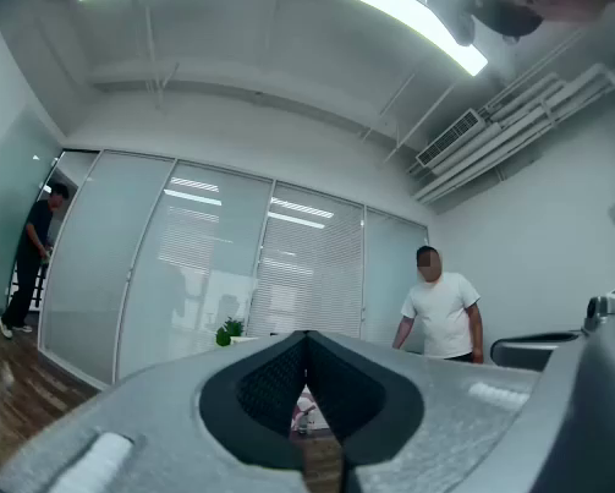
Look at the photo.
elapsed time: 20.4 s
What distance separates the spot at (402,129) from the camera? about 2.17 meters
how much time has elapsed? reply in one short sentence the elapsed time is 20.4 s.
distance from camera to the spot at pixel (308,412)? about 0.72 meters
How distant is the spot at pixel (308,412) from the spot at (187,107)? about 3.33 meters
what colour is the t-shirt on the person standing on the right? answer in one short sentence the t-shirt is white.
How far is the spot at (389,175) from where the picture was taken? about 2.53 meters
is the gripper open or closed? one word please closed
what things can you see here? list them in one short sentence i can see a gripper, two people, glass partitions with blinds, a green plant, a ceiling light and an air vent.
